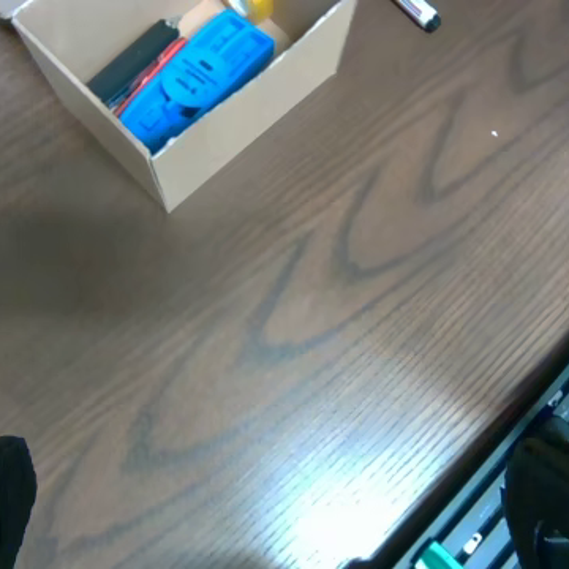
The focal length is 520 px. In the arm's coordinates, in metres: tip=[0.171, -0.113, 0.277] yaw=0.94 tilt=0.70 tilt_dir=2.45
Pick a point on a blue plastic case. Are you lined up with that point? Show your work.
Blue plastic case: pixel (226, 52)
Where the gripper would land if lowered straight down: (241, 427)
Error right in the image: about -0.019 m
Error up in the image: about 0.292 m
Image right, in the arm's axes = (cos(yaw), sin(yaw)) = (cos(0.94), sin(0.94)) = (0.590, 0.808)
Image up, in the arm's axes = (-sin(yaw), cos(yaw)) = (-0.808, 0.590)
Move = error right * image right + error up * image up = -0.019 * (0.590, 0.808) + 0.292 * (-0.808, 0.590) = (-0.247, 0.157) m
Target = tip + move = (0.171, -0.113) + (-0.247, 0.157) = (-0.076, 0.044) m
Length of the move = sqrt((-0.247)^2 + 0.157^2) = 0.293 m
Lined up (within 0.02 m)? 0.293 >= 0.02, so no
